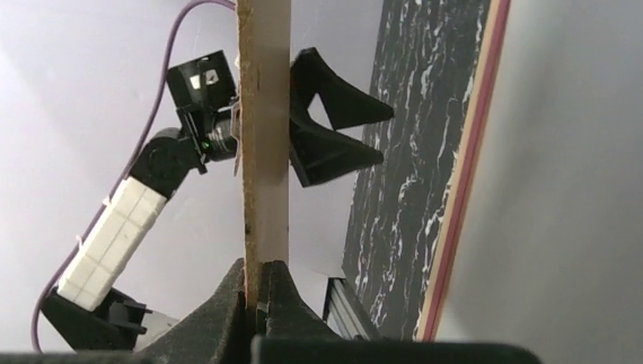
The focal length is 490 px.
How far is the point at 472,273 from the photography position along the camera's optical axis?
1.552 ft

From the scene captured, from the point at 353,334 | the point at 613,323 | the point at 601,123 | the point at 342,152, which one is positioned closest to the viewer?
the point at 613,323

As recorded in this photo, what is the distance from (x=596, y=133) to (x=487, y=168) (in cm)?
13.2

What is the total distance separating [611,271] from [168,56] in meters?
0.772

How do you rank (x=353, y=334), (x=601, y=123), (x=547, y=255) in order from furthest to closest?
1. (x=353, y=334)
2. (x=547, y=255)
3. (x=601, y=123)

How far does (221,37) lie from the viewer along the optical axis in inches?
34.77

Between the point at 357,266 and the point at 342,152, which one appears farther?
the point at 357,266

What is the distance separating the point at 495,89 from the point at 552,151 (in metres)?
0.110

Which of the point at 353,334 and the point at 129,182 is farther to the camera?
the point at 353,334

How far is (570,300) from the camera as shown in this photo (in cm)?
34.3

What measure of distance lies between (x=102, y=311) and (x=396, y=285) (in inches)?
15.09

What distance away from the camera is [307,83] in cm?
54.7

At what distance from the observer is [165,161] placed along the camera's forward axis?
20.93 inches

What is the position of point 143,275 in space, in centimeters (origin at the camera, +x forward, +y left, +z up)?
(93.2, 35.2, -18.5)

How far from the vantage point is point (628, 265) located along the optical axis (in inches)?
11.89

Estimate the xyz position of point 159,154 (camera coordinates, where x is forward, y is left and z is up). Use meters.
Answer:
(0.529, 0.179, 0.030)

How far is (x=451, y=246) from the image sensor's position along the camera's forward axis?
499mm

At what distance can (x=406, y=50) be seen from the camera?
2.408 ft

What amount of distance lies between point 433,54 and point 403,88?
100 mm

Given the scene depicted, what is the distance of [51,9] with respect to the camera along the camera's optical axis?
0.828m

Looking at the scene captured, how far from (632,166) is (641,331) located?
0.098 metres

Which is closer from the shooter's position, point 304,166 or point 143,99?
point 304,166

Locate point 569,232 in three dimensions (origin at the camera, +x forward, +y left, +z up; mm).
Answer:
(354, -173, -36)
